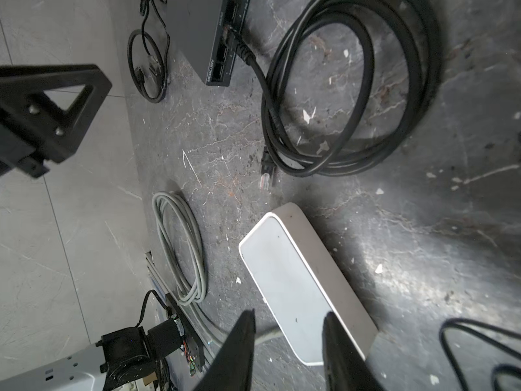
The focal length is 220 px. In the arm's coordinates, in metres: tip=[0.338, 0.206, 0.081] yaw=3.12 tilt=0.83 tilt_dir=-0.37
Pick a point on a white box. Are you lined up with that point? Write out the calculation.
White box: pixel (294, 270)
Spot straight below the gripper: (363, 262)
Offset right in the image ~ -0.038 m
Offset up in the image ~ -0.011 m
Image right, in the arm's axes = (cos(yaw), sin(yaw)) = (cos(3.12), sin(3.12)) = (-1.000, 0.022)
Image up, in the arm's axes = (-sin(yaw), cos(yaw)) = (-0.022, -1.000)
Move = offset right * image right + offset up * image up = -0.038 * (-1.000, 0.022) + (-0.011) * (-0.022, -1.000) = (0.038, 0.010) m
New position = tip + move = (0.338, 0.206) + (0.038, 0.010) = (0.376, 0.216) m
Length of the move = sqrt(0.038**2 + 0.010**2) = 0.039 m
Lined up (within 0.02 m)? 0.039 >= 0.02, so no
